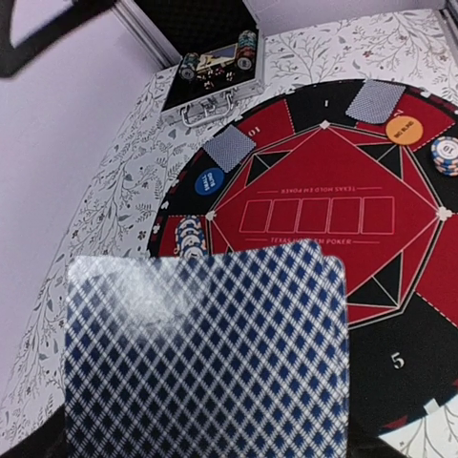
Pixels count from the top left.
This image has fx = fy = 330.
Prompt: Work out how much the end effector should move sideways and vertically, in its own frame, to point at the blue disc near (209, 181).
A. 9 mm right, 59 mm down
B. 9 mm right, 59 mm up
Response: A. 9 mm right, 59 mm down

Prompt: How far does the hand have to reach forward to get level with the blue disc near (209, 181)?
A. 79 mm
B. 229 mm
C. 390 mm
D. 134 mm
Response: C. 390 mm

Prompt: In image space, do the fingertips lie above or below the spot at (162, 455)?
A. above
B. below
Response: A. above

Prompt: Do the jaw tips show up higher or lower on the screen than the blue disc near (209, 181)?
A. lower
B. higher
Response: A. lower

